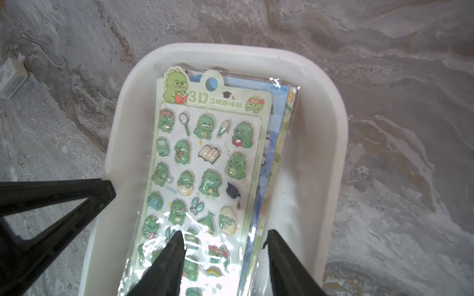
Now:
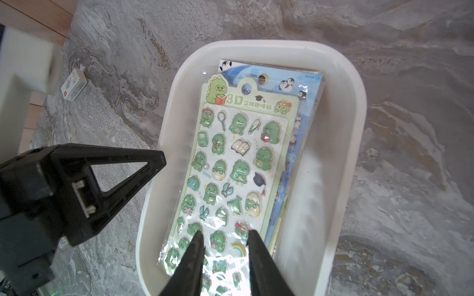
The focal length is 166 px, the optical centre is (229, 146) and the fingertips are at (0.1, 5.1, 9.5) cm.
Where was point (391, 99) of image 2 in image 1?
[382, 113]
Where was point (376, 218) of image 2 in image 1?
[367, 242]
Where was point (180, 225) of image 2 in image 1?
[142, 254]
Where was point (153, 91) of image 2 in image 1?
[115, 92]
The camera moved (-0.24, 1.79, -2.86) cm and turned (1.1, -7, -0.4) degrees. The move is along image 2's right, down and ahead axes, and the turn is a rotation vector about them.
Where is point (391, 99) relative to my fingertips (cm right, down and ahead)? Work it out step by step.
In image 1: (382, 113)
Lens distortion: small
With the camera's turn undone = (382, 113) rotated by (-1.1, 7, 0.4) degrees = (424, 113)
Parallax in x = 424 - 391 = 33 px
Pixels from centre = 424 - 229 = 195 px
Depth = (focal length * move right - pixels from centre * move ahead) / parallax = (166 * (-0.24) - 195 * (-2.86)) / 33 = (-39.84 - (-557.7)) / 33 = 517.86 / 33 = 15.7 cm
Right of the camera: about 15.4 cm
Down from the camera: about -4.1 cm
From the fingertips = (right, down, depth) - fingertips = (15.4, -4.1, 15.7) - (0.1, 5.1, 9.5) = (15.3, -9.2, 6.2) cm
Between the fingers? no
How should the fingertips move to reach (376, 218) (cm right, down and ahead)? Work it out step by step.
In image 1: (367, 242)
Lens distortion: small
With the camera's turn undone = (367, 242) rotated by (-1.1, 7, 0.4) degrees = (407, 260)
Parallax in y = 260 - 218 = 42 px
Pixels from centre = 260 - 146 = 114 px
Depth = (focal length * move down - pixels from centre * move ahead) / parallax = (166 * 1.79 - 114 * (-2.86)) / 42 = (297.14 - (-326.04)) / 42 = 623.18 / 42 = 14.8 cm
Right of the camera: about 13.2 cm
Down from the camera: about 6.0 cm
From the fingertips = (right, down, depth) - fingertips = (13.2, 6.0, 14.8) - (0.1, 5.1, 9.5) = (13.1, 0.9, 5.3) cm
Between the fingers? no
